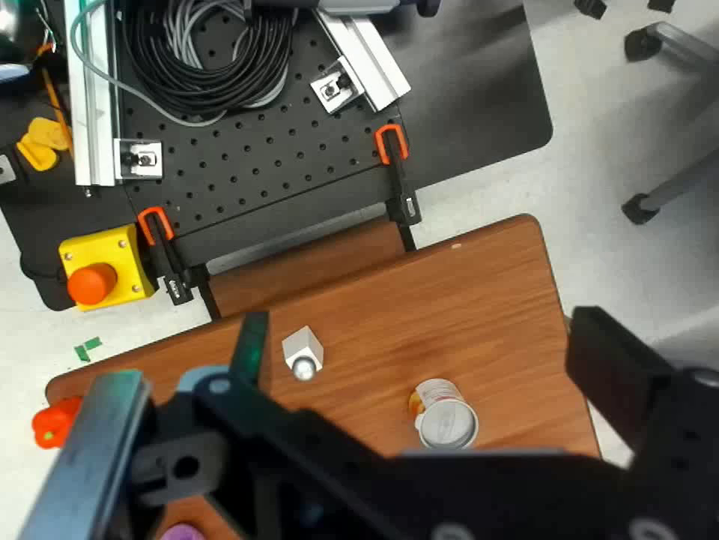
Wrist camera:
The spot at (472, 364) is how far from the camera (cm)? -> ~66.4 centimetres
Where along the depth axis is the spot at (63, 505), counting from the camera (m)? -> ~0.079 metres
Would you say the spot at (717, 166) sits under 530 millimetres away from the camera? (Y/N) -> N
